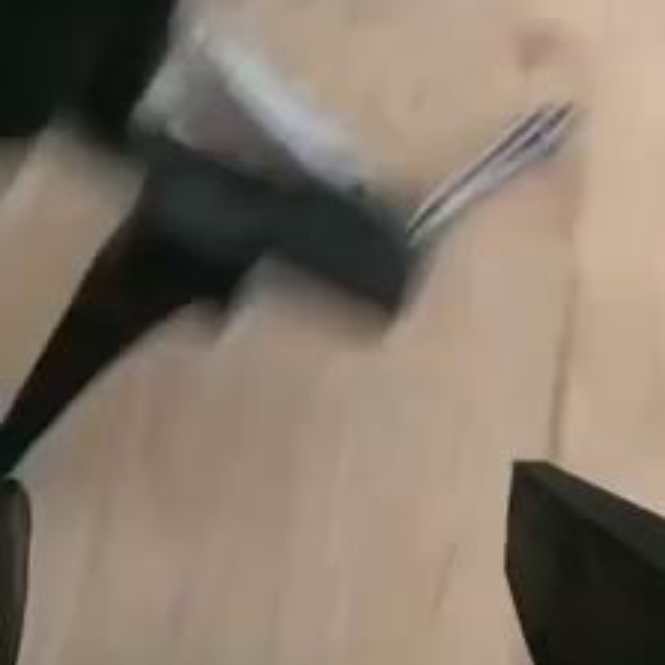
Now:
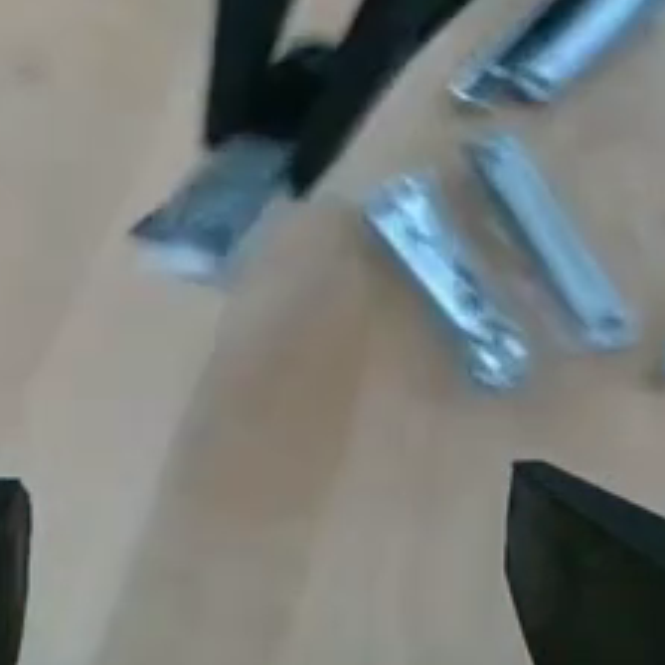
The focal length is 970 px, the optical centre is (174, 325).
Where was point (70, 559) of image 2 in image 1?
out of view
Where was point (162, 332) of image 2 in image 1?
out of view
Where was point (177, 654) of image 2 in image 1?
out of view
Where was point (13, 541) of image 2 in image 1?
on the gripper
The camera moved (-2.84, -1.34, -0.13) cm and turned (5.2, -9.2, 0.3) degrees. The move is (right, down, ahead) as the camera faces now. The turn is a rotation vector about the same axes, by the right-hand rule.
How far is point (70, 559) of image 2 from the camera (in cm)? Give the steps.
Match in image 1: out of view, so can't triangulate
Depth by eye ~ 26.9 cm
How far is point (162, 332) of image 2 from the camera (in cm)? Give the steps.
Match in image 1: out of view, so can't triangulate
Depth by eye ~ 30.1 cm
